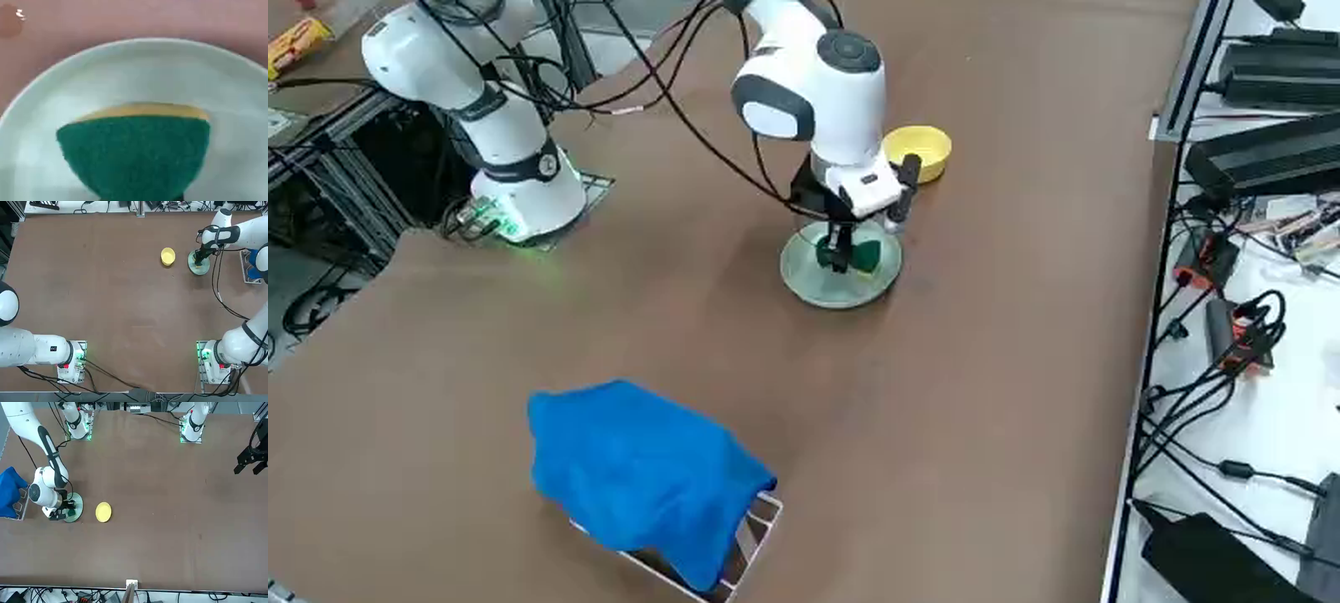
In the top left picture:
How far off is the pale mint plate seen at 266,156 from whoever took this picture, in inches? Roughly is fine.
6 inches
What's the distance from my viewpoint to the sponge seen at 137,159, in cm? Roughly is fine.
12 centimeters
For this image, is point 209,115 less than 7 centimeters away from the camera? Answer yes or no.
no
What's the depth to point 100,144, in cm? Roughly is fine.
12 centimeters
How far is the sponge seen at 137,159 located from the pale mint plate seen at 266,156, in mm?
71 millimeters
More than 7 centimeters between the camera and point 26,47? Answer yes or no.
yes
